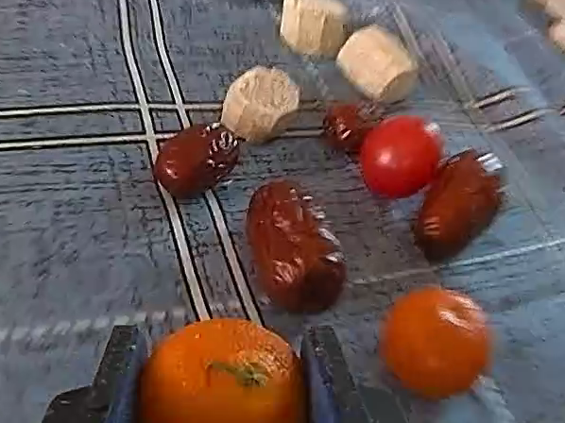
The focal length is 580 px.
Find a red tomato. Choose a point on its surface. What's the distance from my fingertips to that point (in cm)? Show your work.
Where the fingertips would meet: at (223, 342), depth ≈ 13.1 cm
Red tomato: at (403, 150), depth ≈ 19.9 cm
Forward = object depth − fingertip depth = 19.9 − 13.1 = 6.8 cm
Right of the fingertips ≈ 6.4 cm
Down from the fingertips ≈ -4.9 cm
Straight-line distance = √(forward² + right² + down²) = √(6.8² + 6.4² + (-4.9)²) = 10.5 cm
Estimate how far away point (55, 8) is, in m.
0.23
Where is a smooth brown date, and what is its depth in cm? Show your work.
Pixel: (299, 257)
Edge pixels: (253, 256), (333, 236)
Size in the image = √((333 − 253)² + (256 − 236)²) = 82 px
Physical size ≈ 2.4 cm
Depth = focal length × physical size / size in the image = 580 × 2.4 / 82 = 17.0 cm
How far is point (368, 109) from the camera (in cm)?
22.7
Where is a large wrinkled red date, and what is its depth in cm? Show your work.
Pixel: (198, 155)
Edge pixels: (181, 130), (213, 186)
Size in the image = √((213 − 181)² + (186 − 130)²) = 64 px
Physical size ≈ 2.1 cm
Depth = focal length × physical size / size in the image = 580 × 2.1 / 64 = 19.0 cm
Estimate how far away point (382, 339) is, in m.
0.17
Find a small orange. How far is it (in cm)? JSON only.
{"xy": [219, 389], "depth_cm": 10.1}
